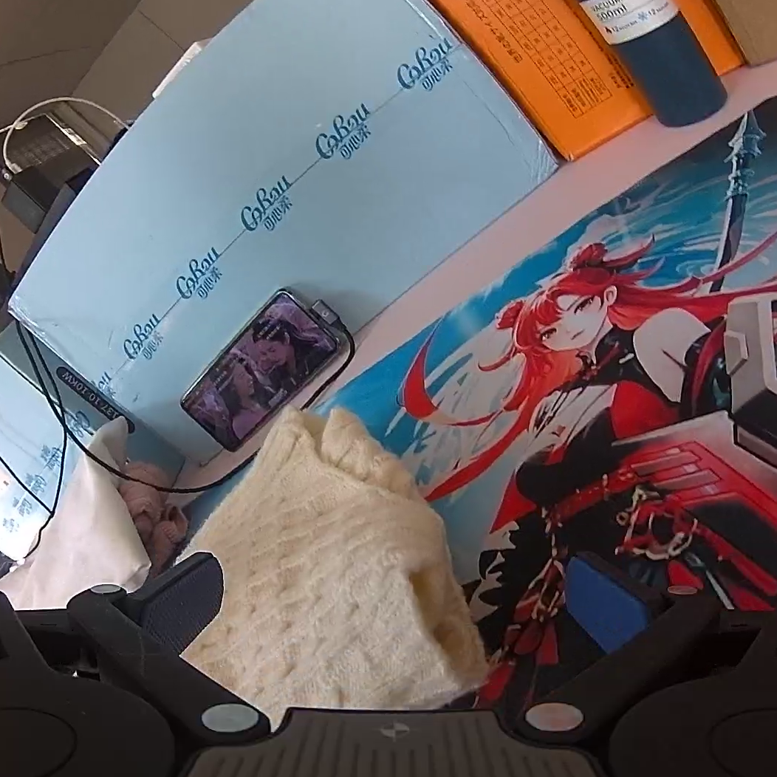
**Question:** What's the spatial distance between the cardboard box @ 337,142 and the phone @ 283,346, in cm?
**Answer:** 18.5cm

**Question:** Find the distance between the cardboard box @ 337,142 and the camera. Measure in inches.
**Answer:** 15.9in

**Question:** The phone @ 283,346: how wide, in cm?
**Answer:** 7.5cm

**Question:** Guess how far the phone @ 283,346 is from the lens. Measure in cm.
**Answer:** 48.6cm

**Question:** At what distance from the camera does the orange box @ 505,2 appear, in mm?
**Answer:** 336mm

